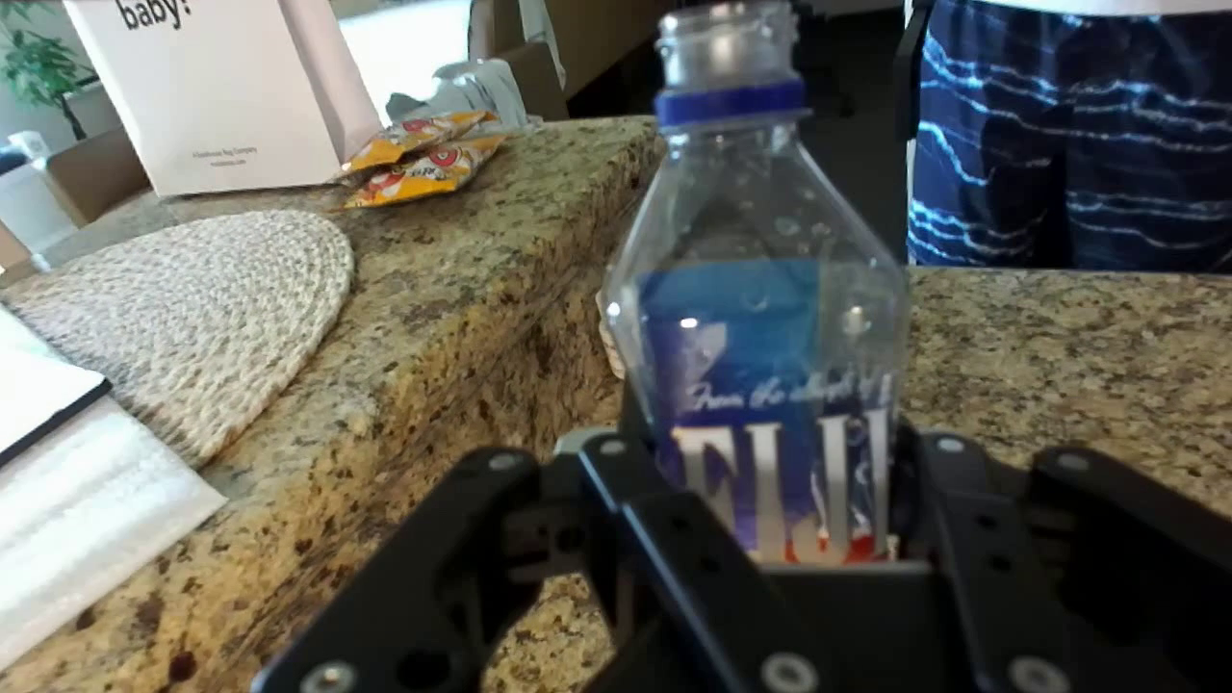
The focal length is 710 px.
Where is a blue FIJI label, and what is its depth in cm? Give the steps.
Location: (772, 420)
Edges: (654, 420), (892, 406)
Apparent size = √((892 − 654)² + (420 − 406)²) = 238 px
Real size ≈ 4.4 cm
Depth = focal length × real size / apparent size = 710 × 4.4 / 238 = 13.1 cm
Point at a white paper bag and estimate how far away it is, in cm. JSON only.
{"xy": [228, 73], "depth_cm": 50.5}
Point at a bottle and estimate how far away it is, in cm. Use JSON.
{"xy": [755, 287], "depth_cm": 12.2}
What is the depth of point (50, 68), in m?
2.92
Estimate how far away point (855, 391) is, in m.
0.13
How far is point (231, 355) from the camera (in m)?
0.34
